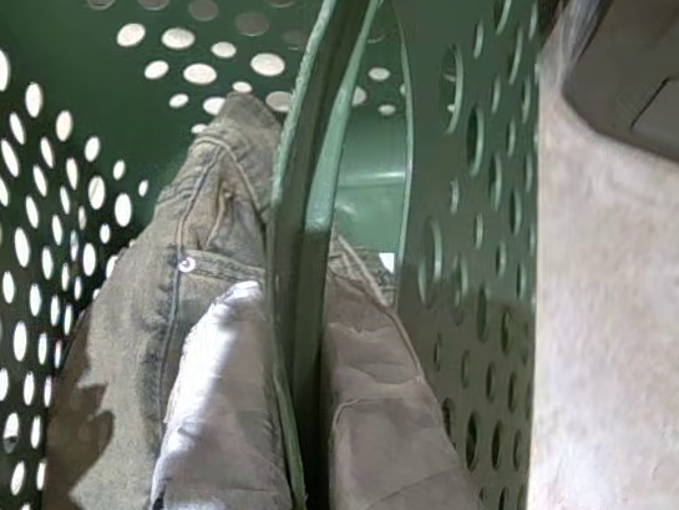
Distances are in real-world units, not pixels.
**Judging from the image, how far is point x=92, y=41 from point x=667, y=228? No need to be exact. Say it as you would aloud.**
sixty-six centimetres

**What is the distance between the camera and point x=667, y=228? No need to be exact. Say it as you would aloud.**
seventy-nine centimetres

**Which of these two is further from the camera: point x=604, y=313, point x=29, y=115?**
point x=604, y=313

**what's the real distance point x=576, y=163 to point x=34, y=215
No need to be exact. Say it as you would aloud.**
sixty-four centimetres

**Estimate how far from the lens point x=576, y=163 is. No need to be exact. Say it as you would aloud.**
eighty-one centimetres

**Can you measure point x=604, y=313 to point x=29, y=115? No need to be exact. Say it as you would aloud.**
sixty-three centimetres

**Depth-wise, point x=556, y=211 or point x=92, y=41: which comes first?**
point x=92, y=41

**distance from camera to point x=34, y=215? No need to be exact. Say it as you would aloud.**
twenty-five centimetres

